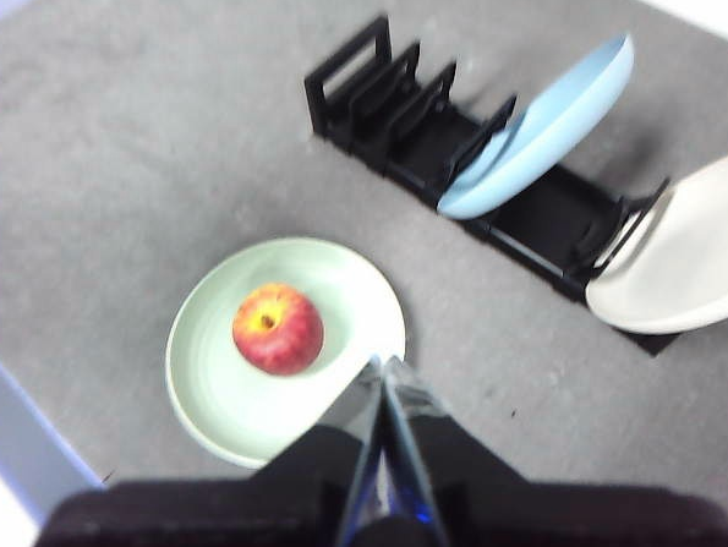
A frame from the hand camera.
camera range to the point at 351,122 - 54.6 cm
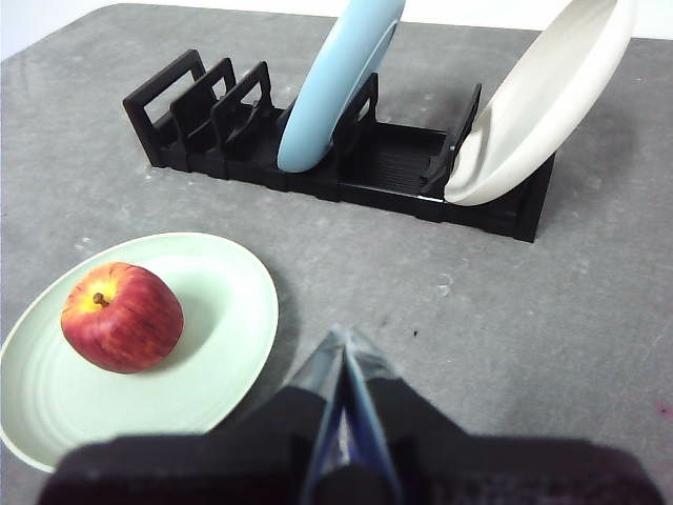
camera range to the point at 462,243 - 40.0 cm
